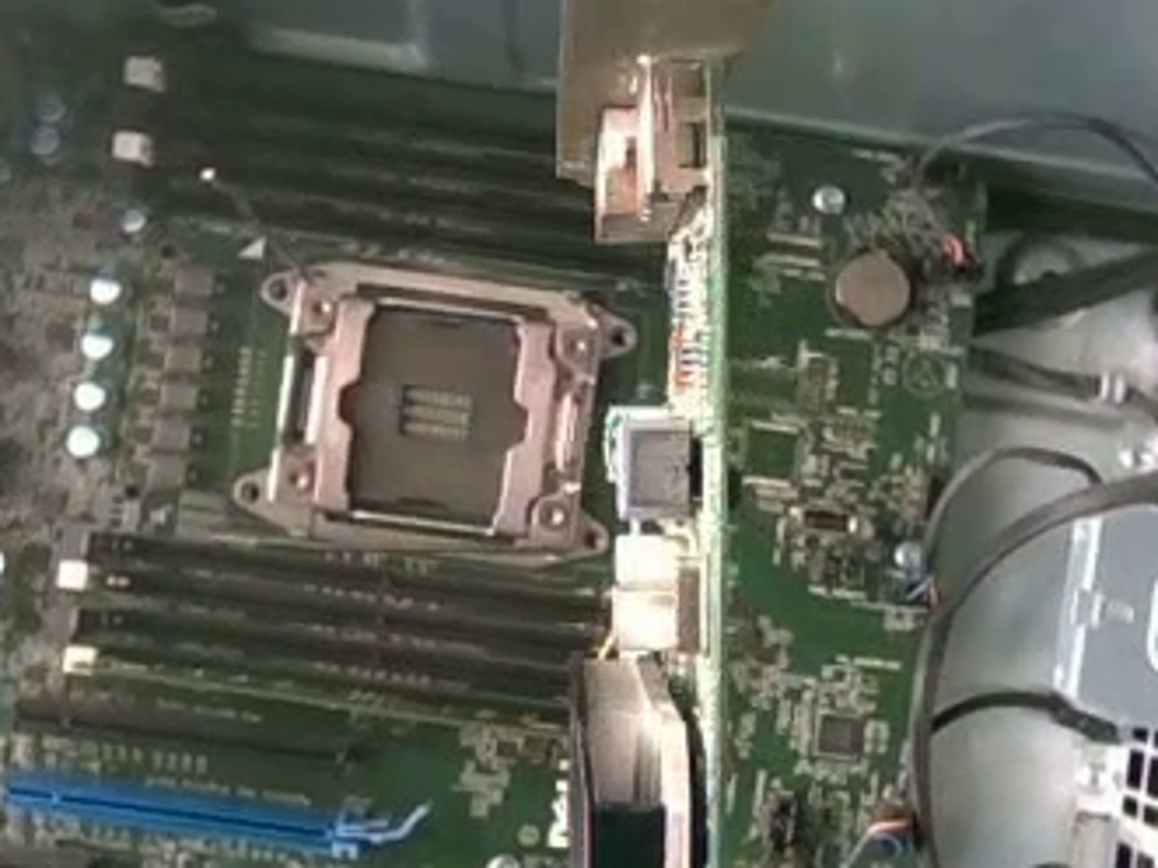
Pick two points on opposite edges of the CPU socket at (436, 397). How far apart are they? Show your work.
Real size ~ 7.4 cm
Edges: (416, 547), (454, 276)
Apparent size = sqrt((454 - 416)**2 + (547 - 276)**2) = 274 px
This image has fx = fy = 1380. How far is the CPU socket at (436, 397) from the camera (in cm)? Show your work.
Distance = focal length * real size / apparent size = 1380 * 7.4 / 274 = 37.3 cm
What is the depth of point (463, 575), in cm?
37.4
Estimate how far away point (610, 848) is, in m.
0.130
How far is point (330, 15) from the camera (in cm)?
35.3
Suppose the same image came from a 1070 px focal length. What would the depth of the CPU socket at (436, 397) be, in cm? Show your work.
Distance = focal length * real size / apparent size = 1070 * 7.4 / 274 = 28.9 cm
